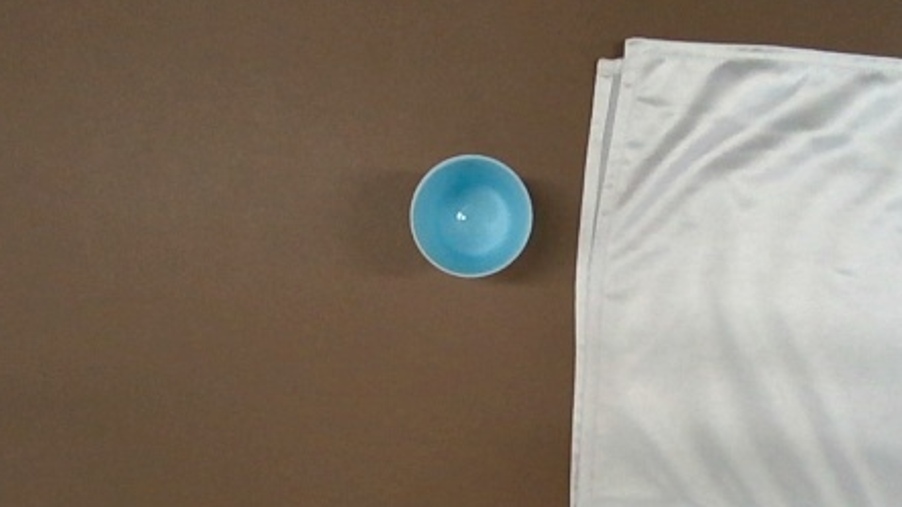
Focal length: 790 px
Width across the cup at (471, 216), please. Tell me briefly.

About 8.5 cm, judging by the image.

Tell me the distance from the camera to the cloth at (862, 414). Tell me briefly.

Somewhere near 59.7 cm.

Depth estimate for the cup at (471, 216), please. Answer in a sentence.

It's about 57.4 cm away.

